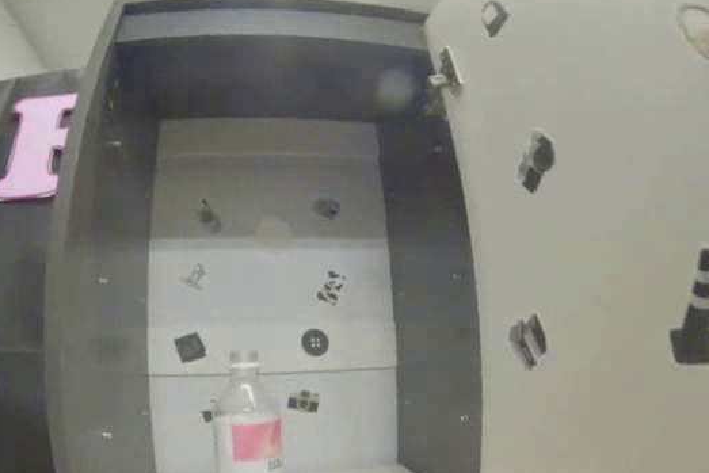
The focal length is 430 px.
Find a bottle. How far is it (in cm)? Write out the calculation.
Pixel: (246, 419)
Opposite edges: (214, 449), (281, 446)
Size in pixels = √((281 − 214)² + (449 − 446)²) = 67 px
True size ≈ 5.9 cm
Distance = focal length × true size / size in pixels = 430 × 5.9 / 67 = 37.9 cm
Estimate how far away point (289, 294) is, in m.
0.653
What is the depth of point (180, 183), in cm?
67.6
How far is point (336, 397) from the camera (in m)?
0.629
